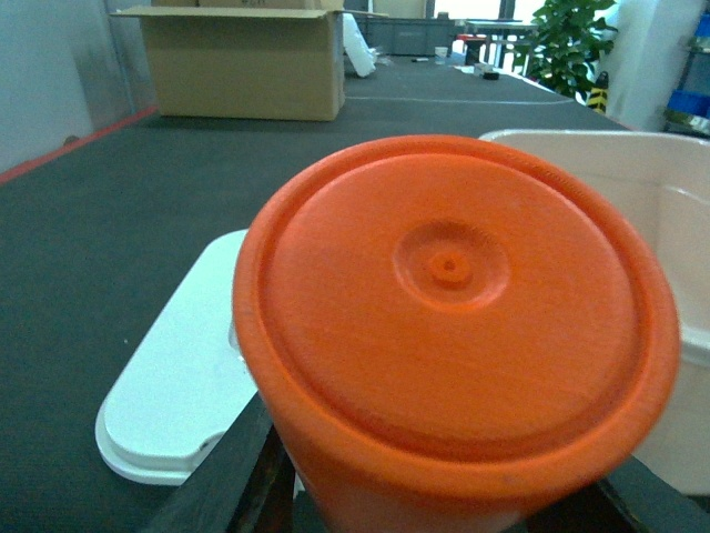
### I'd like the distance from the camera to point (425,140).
6.6 cm

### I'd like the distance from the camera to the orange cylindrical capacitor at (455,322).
5.9 cm

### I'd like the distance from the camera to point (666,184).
44.0 cm

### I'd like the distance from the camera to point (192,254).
53.7 cm

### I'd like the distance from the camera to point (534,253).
6.1 cm

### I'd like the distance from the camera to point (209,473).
6.6 cm

